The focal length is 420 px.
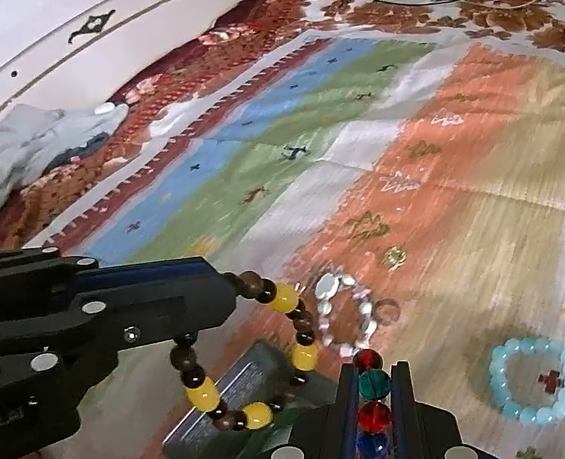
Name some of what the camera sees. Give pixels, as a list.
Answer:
- grey tray (218,439)
- turquoise bracelet (534,383)
- yellow-and-brown bead bracelet (247,365)

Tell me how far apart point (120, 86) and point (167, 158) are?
513 millimetres

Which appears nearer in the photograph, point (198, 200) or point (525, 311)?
point (525, 311)

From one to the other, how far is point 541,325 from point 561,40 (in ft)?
2.093

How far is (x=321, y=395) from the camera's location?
0.216 metres

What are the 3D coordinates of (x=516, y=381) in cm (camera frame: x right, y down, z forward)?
(15.1, 9.9, 22.6)

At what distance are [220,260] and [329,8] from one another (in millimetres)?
832

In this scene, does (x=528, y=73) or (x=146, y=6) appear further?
(x=146, y=6)

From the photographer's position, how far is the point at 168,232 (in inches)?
17.98

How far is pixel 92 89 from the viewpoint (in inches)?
36.84

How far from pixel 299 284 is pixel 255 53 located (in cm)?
67.3

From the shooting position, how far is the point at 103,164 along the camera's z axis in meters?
0.663

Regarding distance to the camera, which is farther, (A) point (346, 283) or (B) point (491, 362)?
(A) point (346, 283)

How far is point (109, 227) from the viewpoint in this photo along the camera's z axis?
510 mm

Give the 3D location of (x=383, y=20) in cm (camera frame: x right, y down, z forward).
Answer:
(19.7, -47.4, 82.7)

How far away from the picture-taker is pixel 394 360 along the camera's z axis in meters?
0.269

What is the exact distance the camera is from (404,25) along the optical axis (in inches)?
30.81

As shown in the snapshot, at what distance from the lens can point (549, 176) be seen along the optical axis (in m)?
0.351
